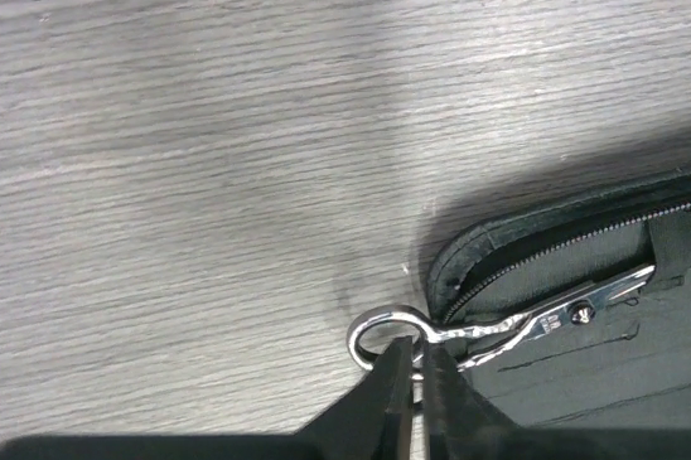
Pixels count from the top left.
Input: Would a move to the left bring the gripper in line with the scissors?
Output: No.
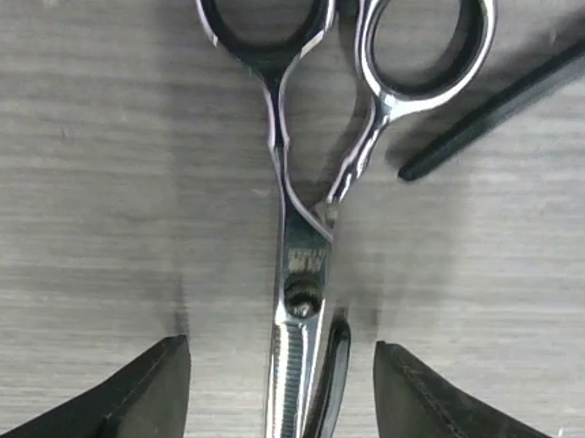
Input: Would a move to the left bring the gripper in line with the scissors?
Output: No.
